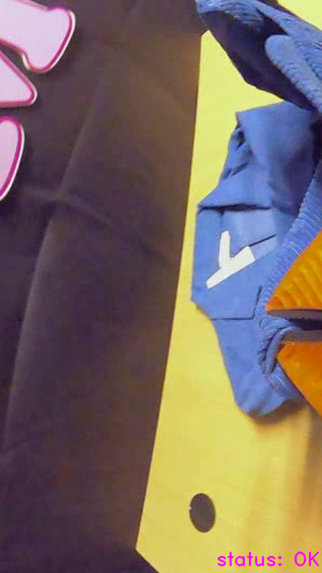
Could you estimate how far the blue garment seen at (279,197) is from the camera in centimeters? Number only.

40.9

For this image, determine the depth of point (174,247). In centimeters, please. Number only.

55.1

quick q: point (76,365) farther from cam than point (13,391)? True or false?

True.

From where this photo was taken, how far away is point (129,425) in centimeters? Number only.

46.4

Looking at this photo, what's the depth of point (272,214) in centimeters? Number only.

42.5

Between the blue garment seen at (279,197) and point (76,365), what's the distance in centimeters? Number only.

36.1

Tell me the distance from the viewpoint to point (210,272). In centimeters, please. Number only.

49.1

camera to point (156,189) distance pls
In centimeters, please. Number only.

52.4

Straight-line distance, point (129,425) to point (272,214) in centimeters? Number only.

36.8

